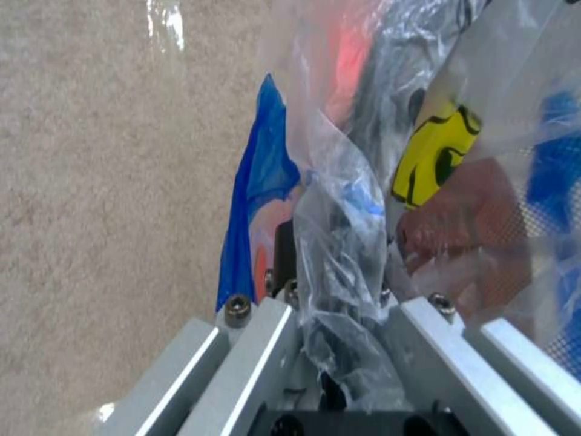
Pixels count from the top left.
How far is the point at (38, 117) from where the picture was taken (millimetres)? Approximately 335mm.
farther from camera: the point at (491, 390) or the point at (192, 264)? The point at (192, 264) is further.
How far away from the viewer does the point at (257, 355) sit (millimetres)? About 74mm from the camera.
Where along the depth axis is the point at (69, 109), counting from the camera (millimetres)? The depth is 347mm.
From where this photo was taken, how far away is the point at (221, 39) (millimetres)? Maybe 431mm.
